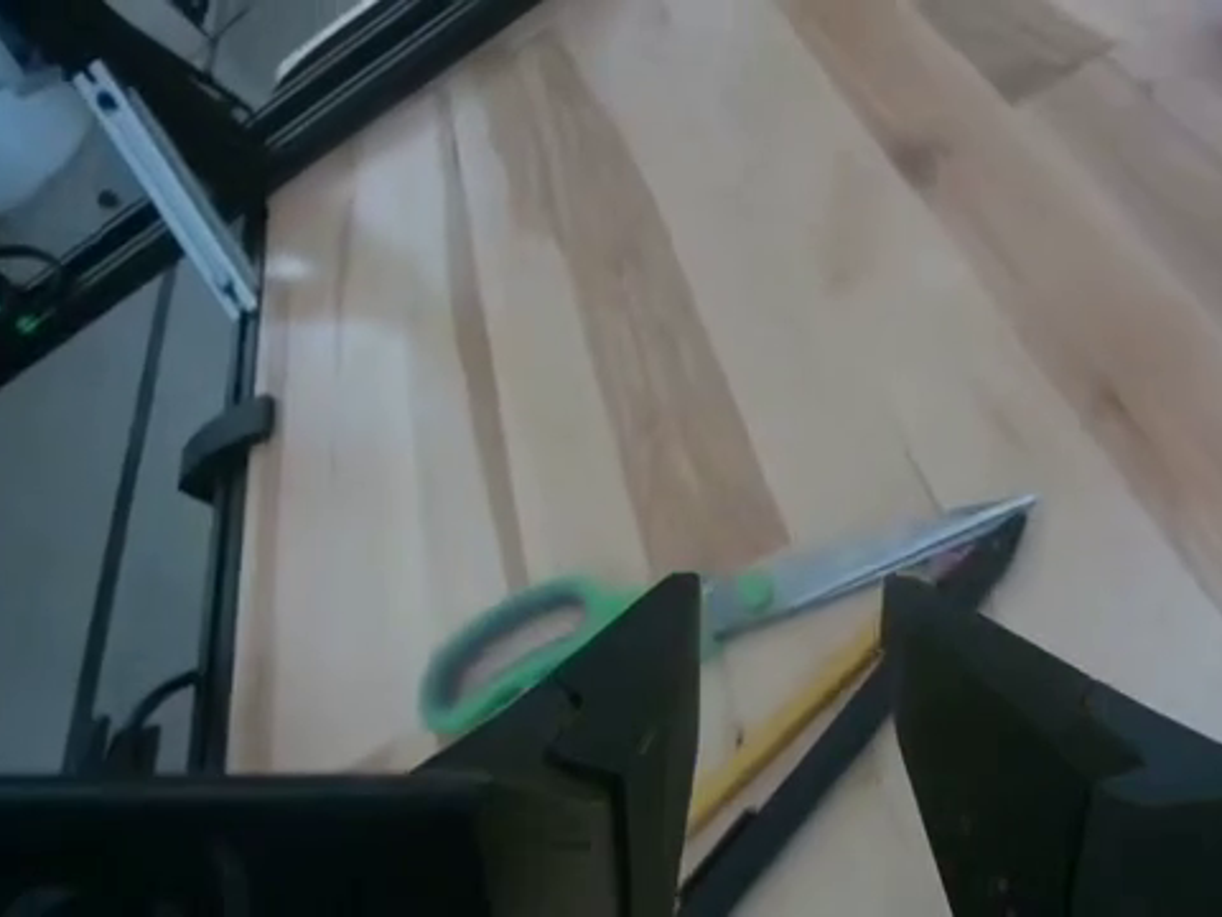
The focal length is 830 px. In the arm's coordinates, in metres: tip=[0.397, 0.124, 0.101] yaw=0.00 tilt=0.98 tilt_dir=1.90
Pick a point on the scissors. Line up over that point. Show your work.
Scissors: pixel (782, 587)
Spot straight below the gripper: (963, 767)
Offset right in the image ~ -0.044 m
Offset up in the image ~ 0.054 m
Image right, in the arm's axes = (cos(yaw), sin(yaw)) = (cos(0.00), sin(0.00)) = (1.000, 0.000)
Image up, in the arm's axes = (-sin(yaw), cos(yaw)) = (0.000, 1.000)
Move = offset right * image right + offset up * image up = -0.044 * (1.000, 0.000) + 0.054 * (0.000, 1.000) = (-0.044, 0.054) m
Goal = tip + move = (0.397, 0.124) + (-0.044, 0.054) = (0.353, 0.178) m
Distance to move = sqrt((-0.044)**2 + 0.054**2) = 0.070 m
Lined up before the move (within 0.02 m)? 0.070 >= 0.02, so no
